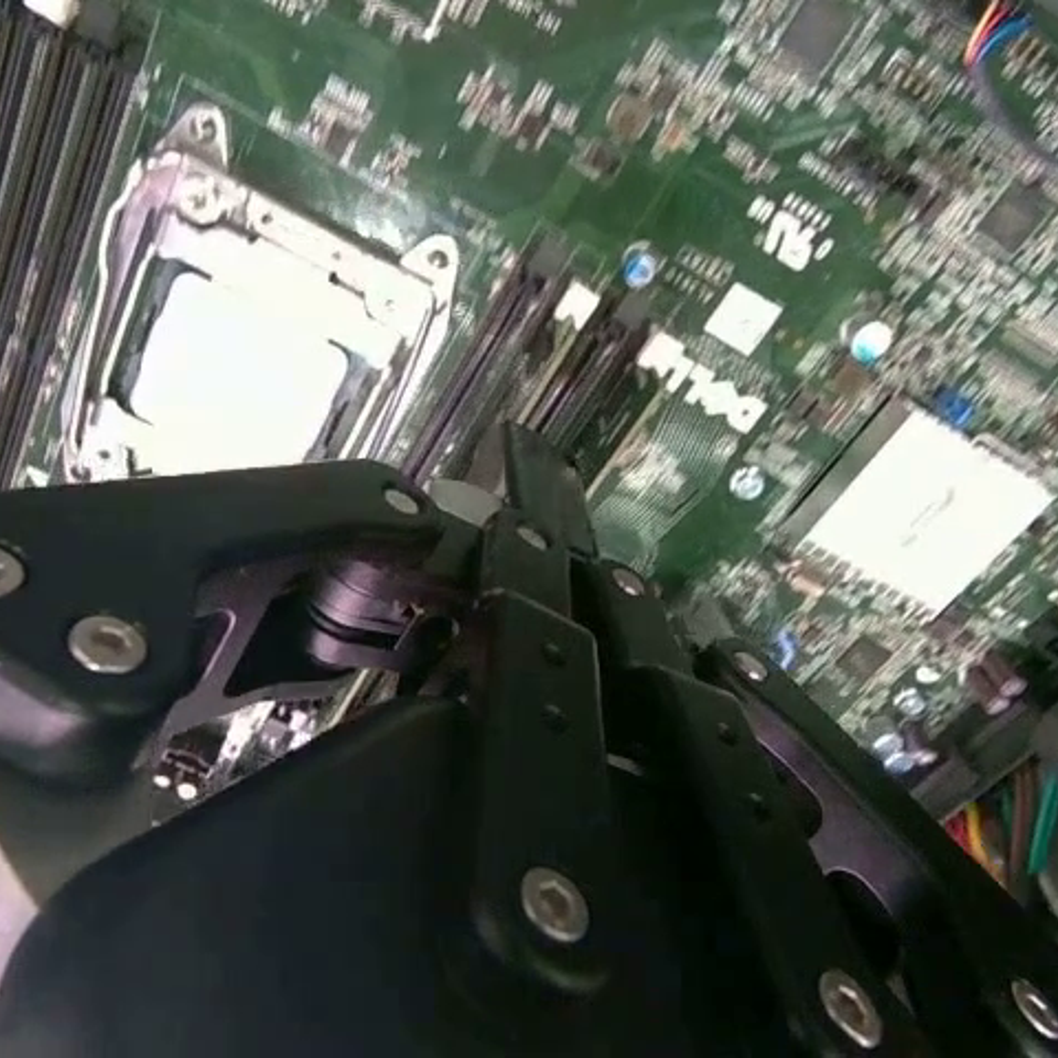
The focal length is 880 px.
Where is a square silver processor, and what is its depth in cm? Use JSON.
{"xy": [918, 508], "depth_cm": 20.7}
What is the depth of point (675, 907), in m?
0.078
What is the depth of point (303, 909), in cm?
6.3
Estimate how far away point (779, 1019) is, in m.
0.064
